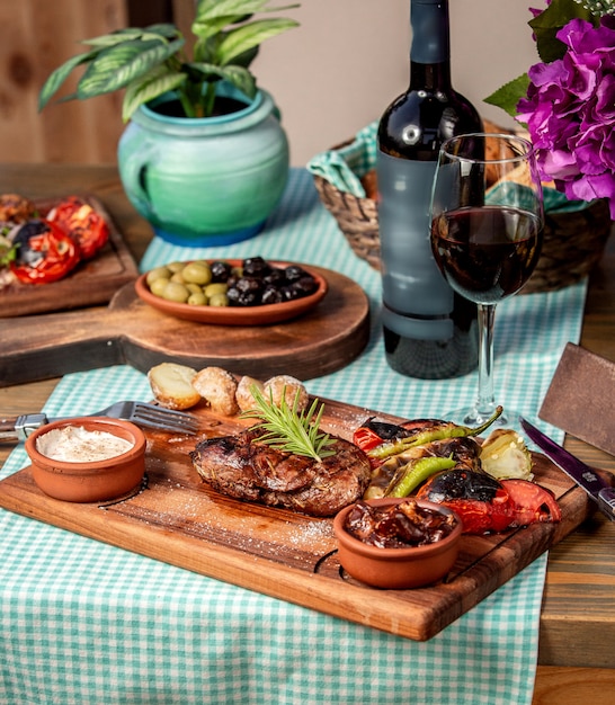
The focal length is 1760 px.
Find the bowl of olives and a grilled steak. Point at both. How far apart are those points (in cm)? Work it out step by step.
Bowl of olives: pixel (232, 291), depth: about 139.9 cm
Grilled steak: pixel (283, 474), depth: about 113.7 cm
Difference in the image plane: about 13.5 cm
Depth difference = 139.9 - 113.7 = 26.2 cm
Total distance = sqrt(difference in the image plane^2 + depth difference^2) = sqrt(13.5^2 + 26.2^2) = 29.5 cm
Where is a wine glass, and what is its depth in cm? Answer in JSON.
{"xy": [487, 234], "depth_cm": 120.1}
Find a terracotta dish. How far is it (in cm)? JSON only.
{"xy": [237, 311], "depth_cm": 138.7}
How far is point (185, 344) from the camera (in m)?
1.382
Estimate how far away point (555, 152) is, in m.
1.212
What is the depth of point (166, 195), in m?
1.558
